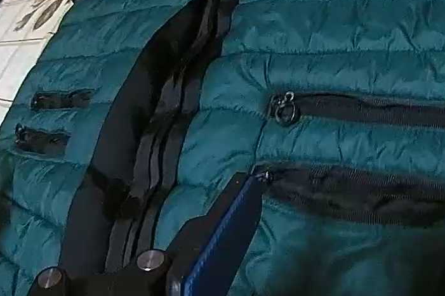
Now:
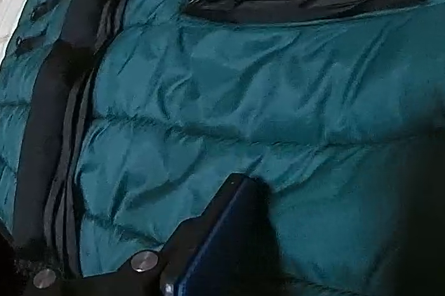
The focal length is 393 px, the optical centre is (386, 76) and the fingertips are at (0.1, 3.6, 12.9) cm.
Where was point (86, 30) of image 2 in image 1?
[118, 159]
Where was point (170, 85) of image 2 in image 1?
[251, 257]
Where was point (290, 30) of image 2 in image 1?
[375, 230]
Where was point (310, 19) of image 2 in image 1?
[390, 222]
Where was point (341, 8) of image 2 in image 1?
[415, 215]
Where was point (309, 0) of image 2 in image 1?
[385, 201]
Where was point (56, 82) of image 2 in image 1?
[95, 216]
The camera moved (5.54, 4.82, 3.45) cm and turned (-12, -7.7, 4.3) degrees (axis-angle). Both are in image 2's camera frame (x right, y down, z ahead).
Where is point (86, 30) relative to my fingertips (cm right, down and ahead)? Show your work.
In image 1: (118, 159)
Lens distortion: too large to triangulate
Depth by eye ≈ 19.1 cm
Right of the camera ≈ -18.8 cm
Down from the camera ≈ -2.9 cm
From the fingertips = (right, down, depth) - fingertips = (-18.8, -2.9, 19.1) - (0.1, 3.6, 12.9) = (-18.9, -6.5, 6.2) cm
Between the fingers? no
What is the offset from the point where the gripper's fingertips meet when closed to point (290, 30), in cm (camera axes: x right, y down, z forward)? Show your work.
In image 1: (375, 230)
Lens distortion: small
With the camera's turn undone = (375, 230) rotated by (12, 7.7, -4.3) degrees = (435, 140)
Parallax in x = 435 - 290 = 145 px
Pixels from centre = 435 - 386 = 49 px
Depth = (focal length × move right - pixels from centre × move ahead) / parallax = (393 × 5.54 - 49 × 3.45) / 145 = (2177.22 - 169.05) / 145 = 2008.17 / 145 = 13.8 cm
Right of the camera = (x - centre x) × depth / focal length = (290 - 386) × 13.8 / 393 = -3.4 cm
Down from the camera = (y - centre y) × depth / focal length = (30 - 76) × 13.8 / 393 = -1.6 cm
From the fingertips = (right, down, depth) - fingertips = (-3.4, -1.6, 13.8) - (0.1, 3.6, 12.9) = (-3.5, -5.2, 0.9) cm
Between the fingers? no
